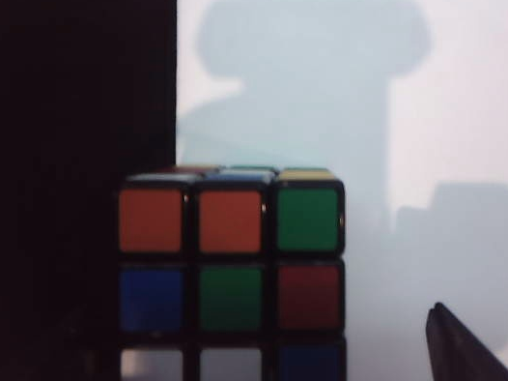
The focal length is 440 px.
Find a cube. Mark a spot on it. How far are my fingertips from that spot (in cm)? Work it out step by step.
Where the fingertips would meet: pixel (267, 318), depth ≈ 9.6 cm
Cube: pixel (231, 288), depth ≈ 10.8 cm
Ahead = object depth - fingertip depth = 10.8 - 9.6 = 1.2 cm
Right of the fingertips ≈ -1.0 cm
Down from the fingertips ≈ -0.3 cm
Total distance = sqrt(ahead^2 + right^2 + down^2) = sqrt(1.2^2 + (-1.0)^2 + (-0.3)^2) = 1.6 cm
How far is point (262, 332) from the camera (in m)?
0.108
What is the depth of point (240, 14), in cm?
16.5
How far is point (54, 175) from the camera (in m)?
0.161
